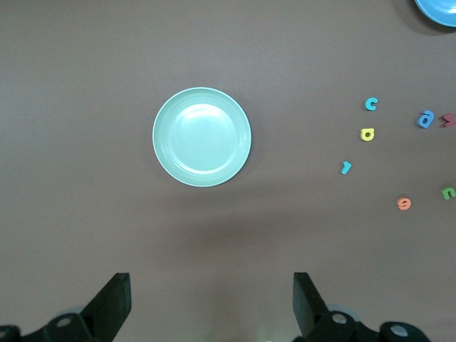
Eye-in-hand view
- end effector aim correction toward the green plate at x=201, y=137: Left 4.8 cm / up 10.2 cm
- the green plate at x=201, y=137 along-axis offset from the gripper tips: 41.3 cm
